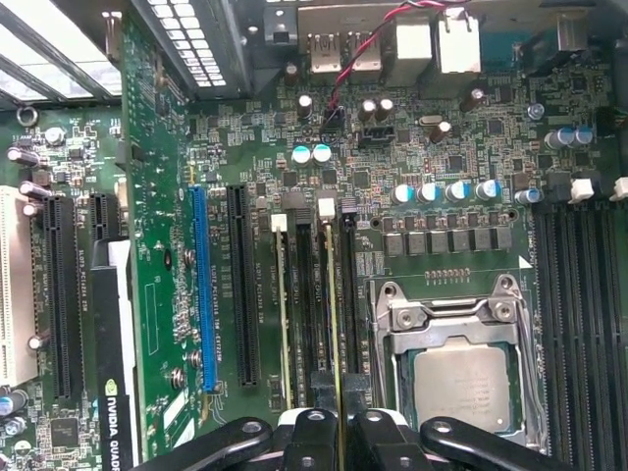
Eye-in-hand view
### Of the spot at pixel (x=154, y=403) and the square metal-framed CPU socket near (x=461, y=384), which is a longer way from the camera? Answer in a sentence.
The square metal-framed CPU socket near (x=461, y=384) lies farther out.

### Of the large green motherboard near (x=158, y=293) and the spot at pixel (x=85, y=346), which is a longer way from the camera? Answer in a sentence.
The spot at pixel (x=85, y=346) lies farther out.

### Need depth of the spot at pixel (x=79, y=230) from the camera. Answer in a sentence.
The camera is 18 cm from the spot at pixel (x=79, y=230).

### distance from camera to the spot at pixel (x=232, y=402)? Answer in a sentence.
The camera is 18 cm from the spot at pixel (x=232, y=402).

